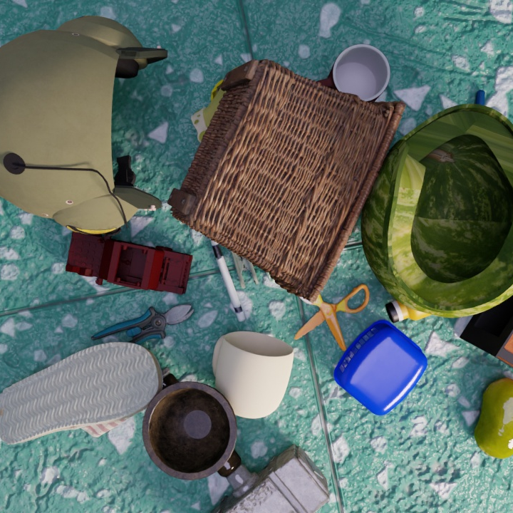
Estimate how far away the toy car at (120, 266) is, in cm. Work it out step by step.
Opposite edges: (68, 253), (189, 276)
Actual span ≈ 16.7 cm
Span in the image = √((189 - 68)² + (276 - 253)²) = 123 px
Focal length ≈ 650 px
Depth = focal length · actual span / span in the image = 650 · 16.7 / 123 = 88.3 cm
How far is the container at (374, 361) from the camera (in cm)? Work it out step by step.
Opposite edges: (408, 337), (354, 398)
Actual span ≈ 11.1 cm
Span in the image = √((408 - 354)² + (398 - 337)²) = 81 px
Depth = focal length · actual span / span in the image = 650 · 11.1 / 81 = 89.1 cm
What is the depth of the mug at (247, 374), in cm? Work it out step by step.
Opposite edges: (252, 331), (252, 419)
Actual span ≈ 11.9 cm
Span in the image = 419 - 331 = 88 px
Depth = focal length · actual span / span in the image = 650 · 11.9 / 88 = 87.9 cm
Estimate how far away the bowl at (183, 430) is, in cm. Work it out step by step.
Opposite edges: (189, 381), (189, 480)
Actual span ≈ 12.7 cm
Span in the image = 480 - 381 = 99 px
Depth = focal length · actual span / span in the image = 650 · 12.7 / 99 = 83.4 cm
